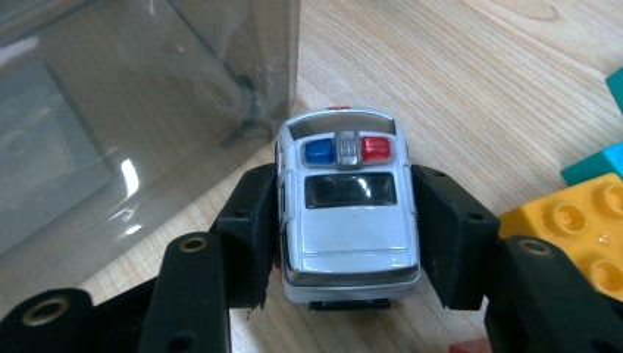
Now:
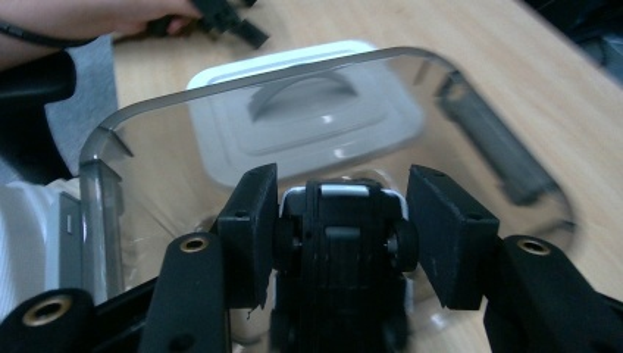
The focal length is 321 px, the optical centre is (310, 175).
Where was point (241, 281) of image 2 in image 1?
on the gripper
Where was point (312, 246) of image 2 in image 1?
moved
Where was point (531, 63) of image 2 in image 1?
out of view
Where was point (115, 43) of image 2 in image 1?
out of view
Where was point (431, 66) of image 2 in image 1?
out of view
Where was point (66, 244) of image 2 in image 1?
out of view
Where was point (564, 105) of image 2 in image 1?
out of view
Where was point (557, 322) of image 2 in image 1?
on the gripper
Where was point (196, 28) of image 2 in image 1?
out of view
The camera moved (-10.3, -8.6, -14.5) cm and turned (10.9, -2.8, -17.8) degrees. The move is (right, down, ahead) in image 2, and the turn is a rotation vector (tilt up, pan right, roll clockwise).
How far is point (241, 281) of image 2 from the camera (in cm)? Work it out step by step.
Same point in image 1: it moves with the camera, so can't triangulate
Estimated depth ≈ 7.4 cm
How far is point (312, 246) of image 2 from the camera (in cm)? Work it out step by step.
Same point in image 1: it moved, so can't triangulate
Estimated depth ≈ 9.1 cm
